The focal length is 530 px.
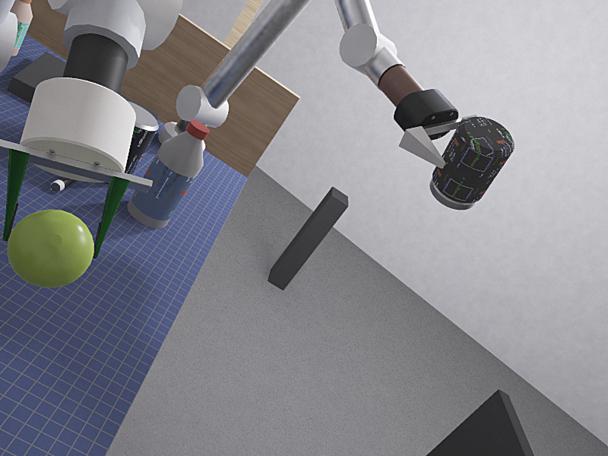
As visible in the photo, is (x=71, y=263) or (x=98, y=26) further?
(x=98, y=26)

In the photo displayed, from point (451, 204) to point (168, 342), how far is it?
1.511 metres

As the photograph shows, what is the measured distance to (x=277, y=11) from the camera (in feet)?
2.904

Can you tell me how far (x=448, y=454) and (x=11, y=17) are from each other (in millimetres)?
1685

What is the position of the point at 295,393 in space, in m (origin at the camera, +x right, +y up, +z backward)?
(-0.036, -0.684, -2.186)

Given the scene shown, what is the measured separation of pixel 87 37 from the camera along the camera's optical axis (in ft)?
1.479

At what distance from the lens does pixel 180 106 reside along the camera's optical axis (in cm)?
99.3

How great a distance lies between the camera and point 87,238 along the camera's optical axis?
40.7 cm

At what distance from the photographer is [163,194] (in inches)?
29.33

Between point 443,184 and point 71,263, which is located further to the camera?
point 443,184

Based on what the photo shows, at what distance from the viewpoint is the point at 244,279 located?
2.657m

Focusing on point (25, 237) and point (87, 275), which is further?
point (87, 275)

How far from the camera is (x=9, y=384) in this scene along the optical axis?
1.478ft

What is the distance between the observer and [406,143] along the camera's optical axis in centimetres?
72.9

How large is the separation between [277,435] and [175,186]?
1.447 m

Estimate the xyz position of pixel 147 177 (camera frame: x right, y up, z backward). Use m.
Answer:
(-0.220, 0.071, -0.746)

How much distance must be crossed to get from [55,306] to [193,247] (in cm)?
26.8
